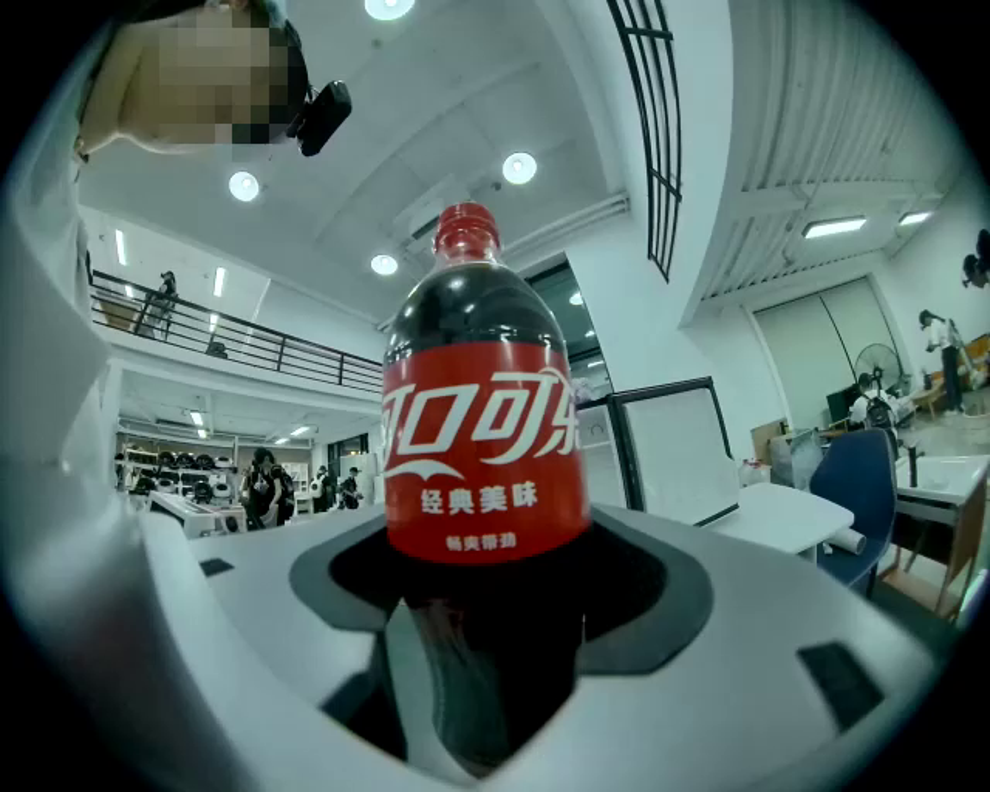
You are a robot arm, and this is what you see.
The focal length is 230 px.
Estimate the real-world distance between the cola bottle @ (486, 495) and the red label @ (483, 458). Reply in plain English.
It comes to 1.1 cm.

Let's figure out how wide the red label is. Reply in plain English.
6.6 cm, roughly.

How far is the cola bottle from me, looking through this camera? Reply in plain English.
Approximately 6.3 cm.

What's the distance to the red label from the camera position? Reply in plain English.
Roughly 6.5 cm.

